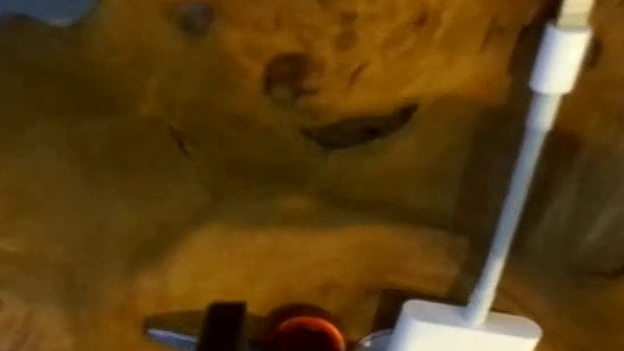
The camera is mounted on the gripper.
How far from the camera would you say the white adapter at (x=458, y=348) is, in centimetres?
21.8 cm.
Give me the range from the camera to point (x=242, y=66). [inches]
6.9 in.
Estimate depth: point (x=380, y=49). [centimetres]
17.4 cm.
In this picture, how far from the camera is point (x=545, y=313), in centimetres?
22.0 cm.
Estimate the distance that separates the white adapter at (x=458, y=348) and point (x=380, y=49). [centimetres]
8.7 cm.
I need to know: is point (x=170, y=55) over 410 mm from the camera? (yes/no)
No.
